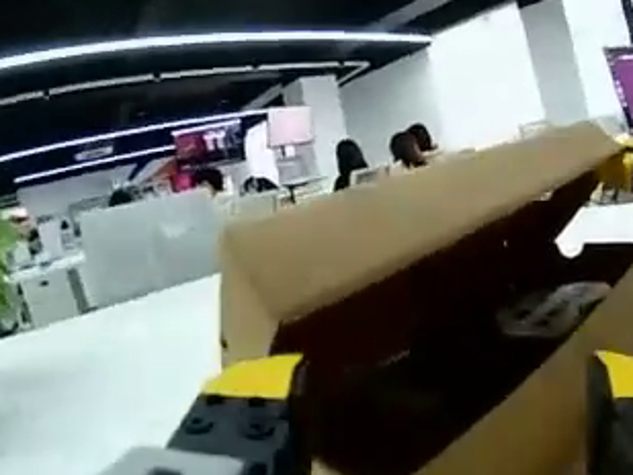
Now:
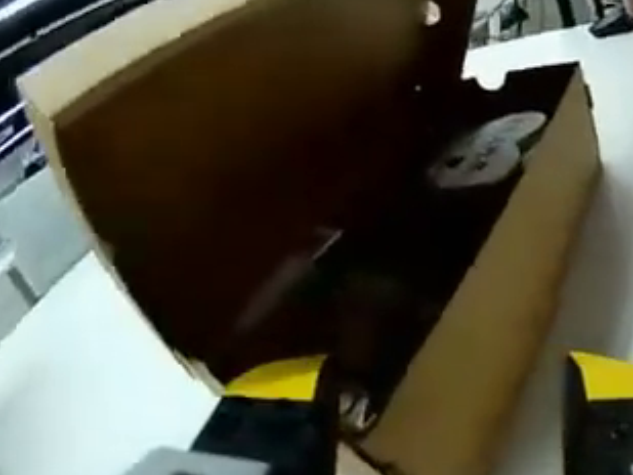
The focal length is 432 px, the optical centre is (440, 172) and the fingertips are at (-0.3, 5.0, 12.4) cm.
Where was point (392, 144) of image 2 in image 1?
[471, 287]
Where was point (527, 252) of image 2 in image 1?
[560, 399]
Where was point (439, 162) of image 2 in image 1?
[509, 311]
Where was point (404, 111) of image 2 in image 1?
[491, 263]
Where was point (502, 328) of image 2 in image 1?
[520, 455]
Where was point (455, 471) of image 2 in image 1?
out of view
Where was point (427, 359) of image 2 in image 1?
[442, 463]
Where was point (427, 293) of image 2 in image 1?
[458, 413]
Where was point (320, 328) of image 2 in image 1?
[360, 422]
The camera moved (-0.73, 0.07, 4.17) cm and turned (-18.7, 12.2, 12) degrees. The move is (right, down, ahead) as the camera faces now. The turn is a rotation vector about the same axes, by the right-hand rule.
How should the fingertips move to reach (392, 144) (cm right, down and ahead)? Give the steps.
Match in image 1: (471, 287)
Lens distortion: small
Without the rotation = (471, 287) rotated by (18.7, -12.2, -12) degrees = (387, 145)
Shift in x = 387 − 392 = -5 px, too small to triangulate
Depth by eye ≈ 33.0 cm
Right of the camera = (x − centre x) × depth / focal length = (392 − 440) × 33.0 / 432 = -3.7 cm
Down from the camera = (y − centre y) × depth / focal length = (144 − 172) × 33.0 / 432 = -2.1 cm
Offset = (right, down, depth) − fingertips = (-3.7, -2.1, 33.0) − (-0.3, 5.0, 12.4) = (-3.4, -7.1, 20.6) cm
Would the fingertips close on that exact spot? no
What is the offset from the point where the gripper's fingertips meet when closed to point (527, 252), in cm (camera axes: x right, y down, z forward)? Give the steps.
Match in image 1: (560, 399)
Lens distortion: too large to triangulate
Depth by eye ≈ 19.7 cm
Right of the camera ≈ 4.0 cm
Down from the camera ≈ 3.8 cm
Offset = (right, down, depth) − fingertips = (4.0, 3.8, 19.7) − (-0.3, 5.0, 12.4) = (4.3, -1.2, 7.3) cm
Would the fingertips close on that exact spot? no
